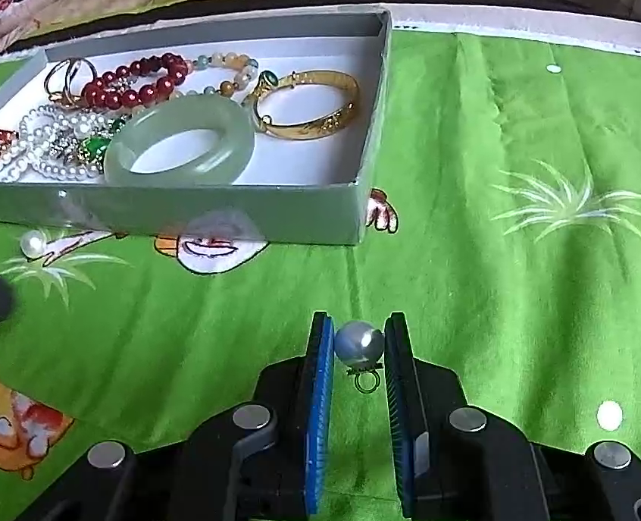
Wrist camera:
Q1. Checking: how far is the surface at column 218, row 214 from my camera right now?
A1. The surface at column 218, row 214 sits about 178 mm away.

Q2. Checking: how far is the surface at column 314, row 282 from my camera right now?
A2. The surface at column 314, row 282 sits about 172 mm away.

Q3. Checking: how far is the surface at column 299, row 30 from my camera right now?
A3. The surface at column 299, row 30 sits about 278 mm away.

